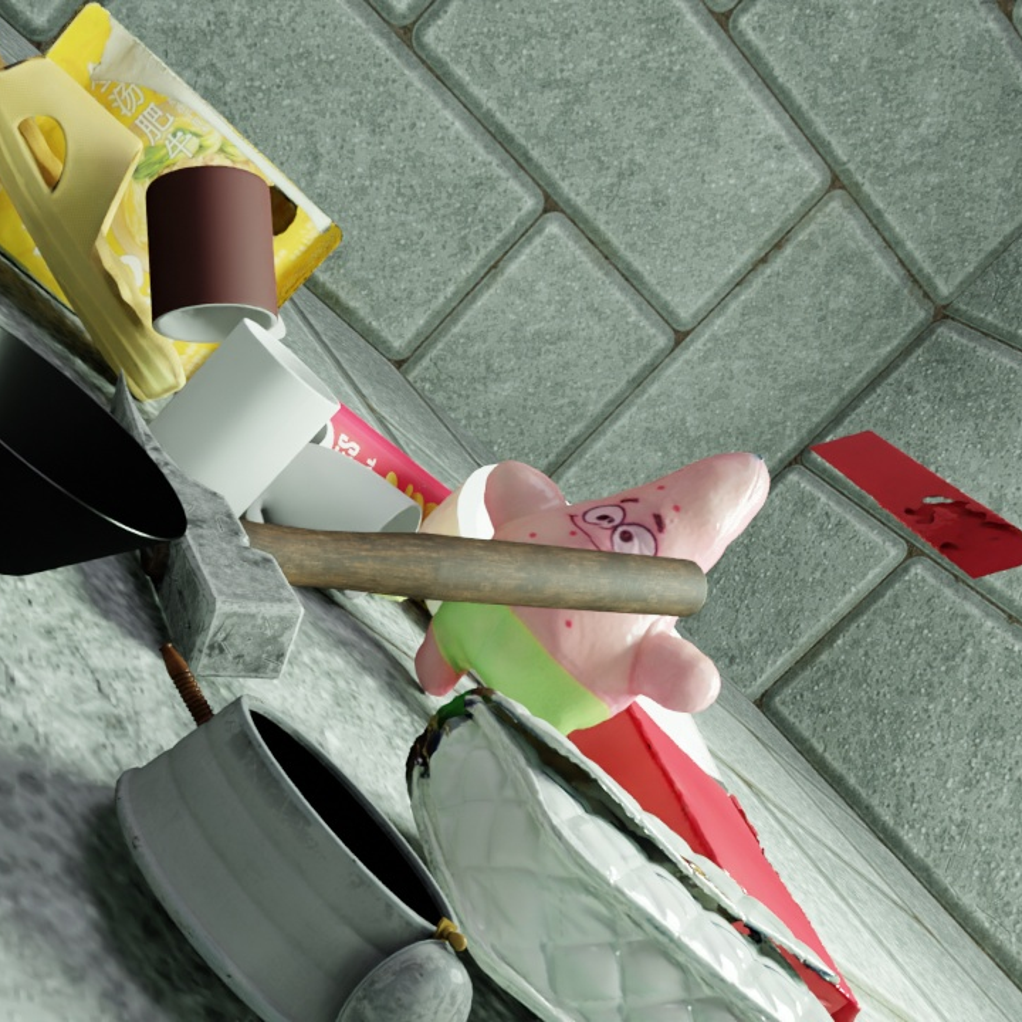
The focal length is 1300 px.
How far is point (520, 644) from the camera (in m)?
0.936
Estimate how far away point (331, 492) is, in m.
0.744
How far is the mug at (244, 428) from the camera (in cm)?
75.8
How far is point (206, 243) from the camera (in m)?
0.739
